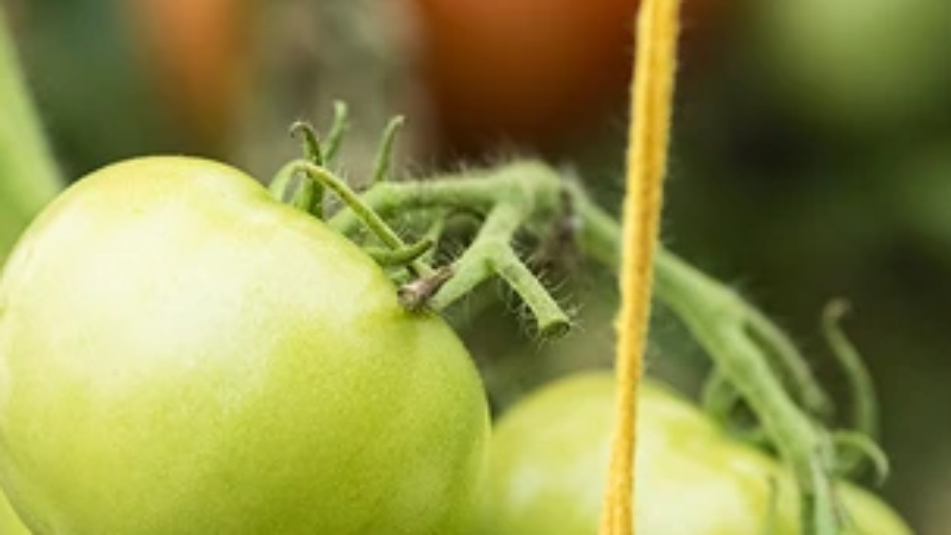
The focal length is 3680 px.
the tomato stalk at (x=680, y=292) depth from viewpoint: 41.8 centimeters
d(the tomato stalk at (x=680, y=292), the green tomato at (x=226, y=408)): 7.8 centimeters
